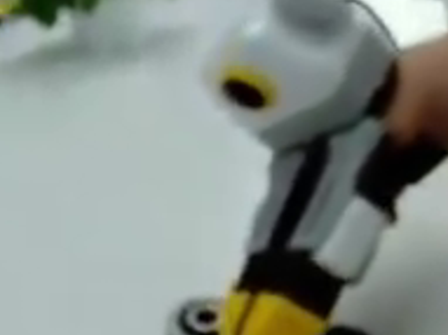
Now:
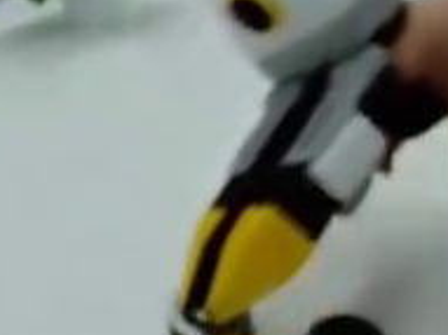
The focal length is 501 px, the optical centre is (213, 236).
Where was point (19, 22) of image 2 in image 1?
[30, 47]
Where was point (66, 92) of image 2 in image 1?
[75, 115]
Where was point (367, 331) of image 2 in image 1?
out of view
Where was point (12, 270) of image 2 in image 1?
[21, 285]
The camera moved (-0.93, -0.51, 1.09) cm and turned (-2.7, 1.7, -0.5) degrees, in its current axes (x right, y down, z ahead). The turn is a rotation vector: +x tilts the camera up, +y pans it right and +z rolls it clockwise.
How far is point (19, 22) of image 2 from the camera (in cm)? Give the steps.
Same point in image 1: (30, 47)
Lens distortion: too large to triangulate
Depth ≈ 92.8 cm
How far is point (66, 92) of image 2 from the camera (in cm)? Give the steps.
Same point in image 1: (75, 115)
Lens distortion: too large to triangulate
Depth ≈ 55.3 cm
